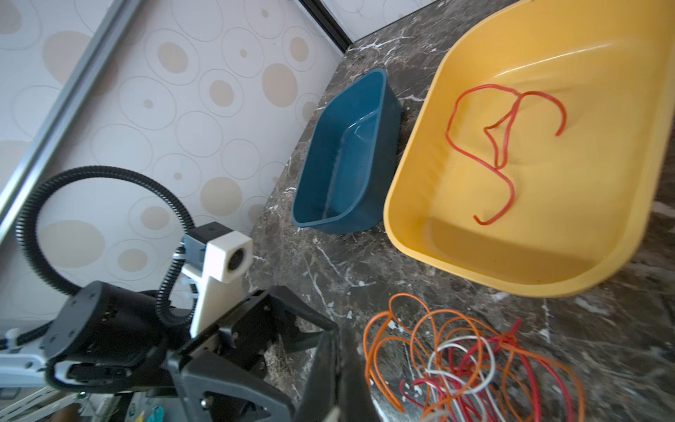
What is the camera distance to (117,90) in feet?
1.63

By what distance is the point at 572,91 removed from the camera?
8.40 inches

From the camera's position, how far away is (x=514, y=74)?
0.26m

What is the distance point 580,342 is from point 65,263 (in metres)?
0.84

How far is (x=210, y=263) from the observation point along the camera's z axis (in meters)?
0.17

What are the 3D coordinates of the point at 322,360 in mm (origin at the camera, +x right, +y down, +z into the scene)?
(-5, 46, 75)

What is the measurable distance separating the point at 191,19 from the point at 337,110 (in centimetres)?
41.1

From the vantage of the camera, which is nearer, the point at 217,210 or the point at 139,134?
the point at 139,134

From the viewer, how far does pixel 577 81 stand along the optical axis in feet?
0.70

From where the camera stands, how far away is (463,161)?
0.26m

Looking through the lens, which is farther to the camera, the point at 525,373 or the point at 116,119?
the point at 116,119

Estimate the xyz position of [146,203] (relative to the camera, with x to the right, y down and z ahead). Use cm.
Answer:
(-46.2, -1.3, 57.0)

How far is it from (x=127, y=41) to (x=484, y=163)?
0.69 meters

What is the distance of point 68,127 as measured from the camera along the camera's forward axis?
458mm

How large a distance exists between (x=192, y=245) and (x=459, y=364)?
231 millimetres

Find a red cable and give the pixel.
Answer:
[500,146]

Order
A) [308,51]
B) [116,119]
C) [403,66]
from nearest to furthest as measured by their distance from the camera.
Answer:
1. [403,66]
2. [116,119]
3. [308,51]

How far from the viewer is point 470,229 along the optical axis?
0.757 feet
